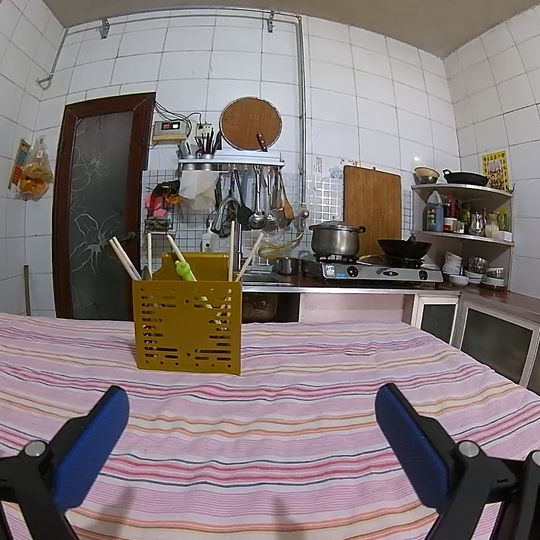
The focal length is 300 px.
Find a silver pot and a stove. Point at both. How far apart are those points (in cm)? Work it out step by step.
Silver pot: at (331, 238), depth ≈ 138.1 cm
Stove: at (326, 269), depth ≈ 129.2 cm
Difference across the image ≈ 16.8 cm
Depth difference = 138.1 - 129.2 = 8.9 cm
Total distance = sqrt(difference across the image^2 + depth difference^2) = sqrt(16.8^2 + 8.9^2) = 19.0 cm
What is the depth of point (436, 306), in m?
1.320
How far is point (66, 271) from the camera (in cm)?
167.4
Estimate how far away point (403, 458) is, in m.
0.077
